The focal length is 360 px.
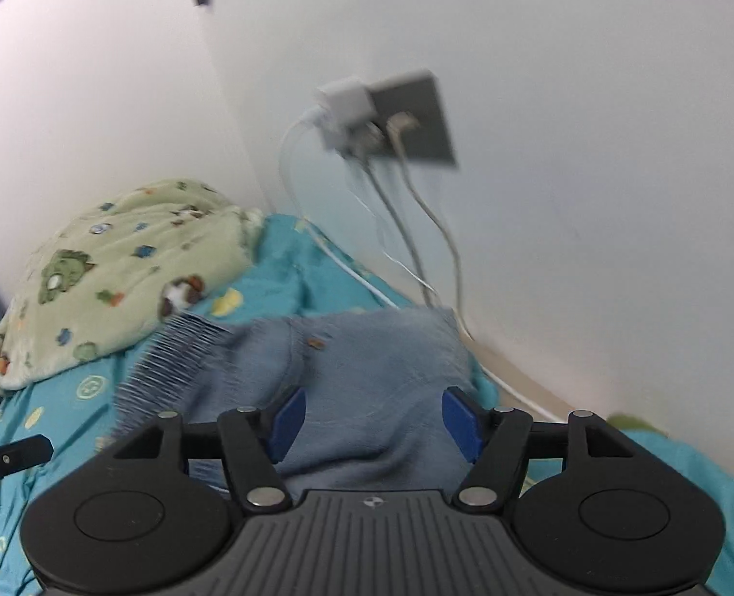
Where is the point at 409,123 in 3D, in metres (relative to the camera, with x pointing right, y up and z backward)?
(0.038, 0.160, -0.302)

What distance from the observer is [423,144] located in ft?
1.03

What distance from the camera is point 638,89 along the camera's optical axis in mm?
120

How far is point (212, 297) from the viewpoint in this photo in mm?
566

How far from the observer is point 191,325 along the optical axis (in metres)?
0.29

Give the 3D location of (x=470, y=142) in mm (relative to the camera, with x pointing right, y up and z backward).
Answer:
(81, 124, -260)

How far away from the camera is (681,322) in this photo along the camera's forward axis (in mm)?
159

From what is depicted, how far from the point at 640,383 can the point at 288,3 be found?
598 millimetres

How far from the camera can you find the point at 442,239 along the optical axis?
370mm

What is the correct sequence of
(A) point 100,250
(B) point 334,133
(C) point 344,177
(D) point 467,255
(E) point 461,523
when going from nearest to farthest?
1. (E) point 461,523
2. (D) point 467,255
3. (B) point 334,133
4. (C) point 344,177
5. (A) point 100,250

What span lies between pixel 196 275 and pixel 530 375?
1.789ft

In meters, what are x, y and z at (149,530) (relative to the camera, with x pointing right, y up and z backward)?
(-0.035, -0.037, -0.041)

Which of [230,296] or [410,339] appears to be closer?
[410,339]

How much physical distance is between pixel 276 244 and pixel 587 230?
66.0 cm

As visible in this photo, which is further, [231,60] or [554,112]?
[231,60]

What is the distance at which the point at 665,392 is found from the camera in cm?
18.5

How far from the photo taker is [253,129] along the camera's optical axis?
3.088ft

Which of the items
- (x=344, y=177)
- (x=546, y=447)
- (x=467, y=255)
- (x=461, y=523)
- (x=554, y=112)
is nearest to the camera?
(x=461, y=523)

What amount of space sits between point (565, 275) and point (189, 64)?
1373 mm

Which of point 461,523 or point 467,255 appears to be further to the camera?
point 467,255

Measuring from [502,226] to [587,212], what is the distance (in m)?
0.09

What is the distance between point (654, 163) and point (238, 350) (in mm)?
320

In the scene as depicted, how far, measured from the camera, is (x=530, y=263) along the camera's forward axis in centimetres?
26.9
